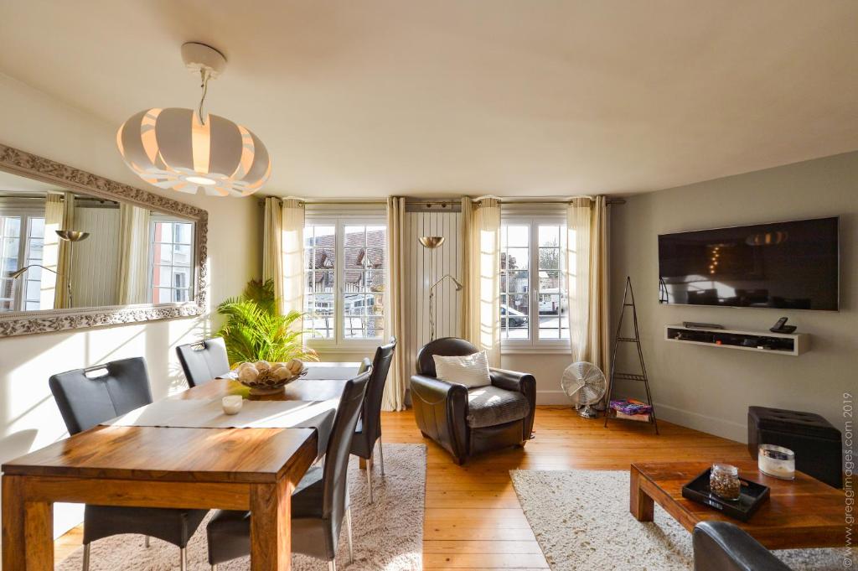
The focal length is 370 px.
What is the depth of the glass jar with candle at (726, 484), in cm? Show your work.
Edge pixels: (725, 463), (725, 500)
Actual size across the view ≈ 17.6 cm
Size in the image = 500 - 463 = 37 px
Depth = focal length · actual size / size in the image = 370 · 17.6 / 37 = 176.0 cm
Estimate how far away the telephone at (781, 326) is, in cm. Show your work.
Edge pixels: (769, 328), (796, 328)
Actual size across the view ≈ 22.5 cm
Size in the image = 796 - 769 = 27 px
Depth = focal length · actual size / size in the image = 370 · 22.5 / 27 = 308.3 cm
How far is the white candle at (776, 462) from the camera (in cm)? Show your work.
Edge pixels: (757, 462), (795, 462)
Actual size across the view ≈ 21.0 cm
Size in the image = 795 - 757 = 38 px
Depth = focal length · actual size / size in the image = 370 · 21.0 / 38 = 204.5 cm
